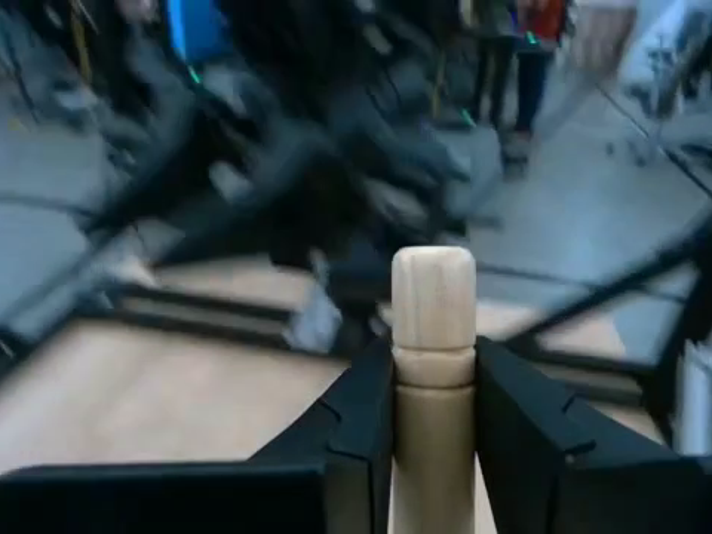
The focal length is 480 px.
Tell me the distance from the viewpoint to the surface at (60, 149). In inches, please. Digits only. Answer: 138.2
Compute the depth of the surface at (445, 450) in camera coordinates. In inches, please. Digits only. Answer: 3.5
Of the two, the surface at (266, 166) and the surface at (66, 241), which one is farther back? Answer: surface at (66, 241)
